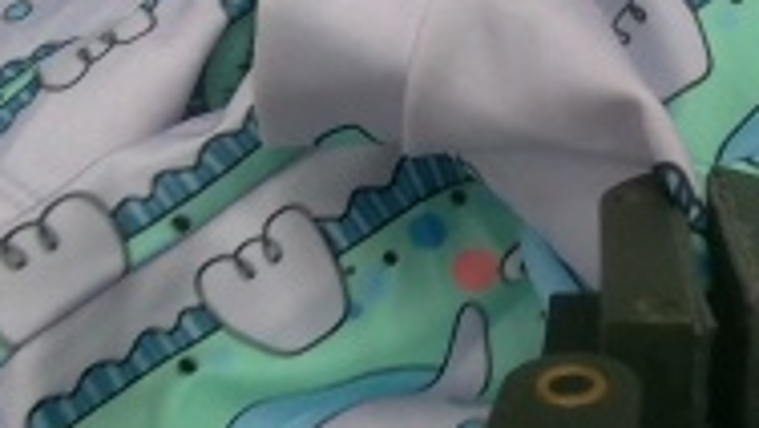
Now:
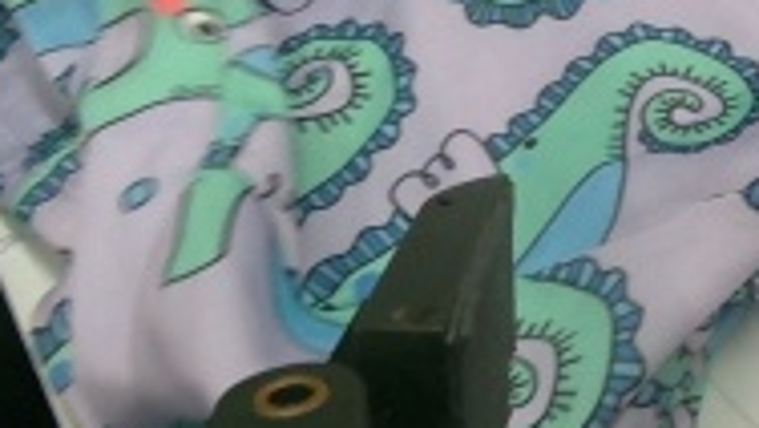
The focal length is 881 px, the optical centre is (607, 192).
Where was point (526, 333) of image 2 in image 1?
out of view
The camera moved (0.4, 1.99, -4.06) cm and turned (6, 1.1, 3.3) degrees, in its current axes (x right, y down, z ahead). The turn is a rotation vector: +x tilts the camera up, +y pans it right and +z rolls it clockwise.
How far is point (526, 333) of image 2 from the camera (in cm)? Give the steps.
Same point in image 1: out of view, so can't triangulate
Depth ~ 15.0 cm
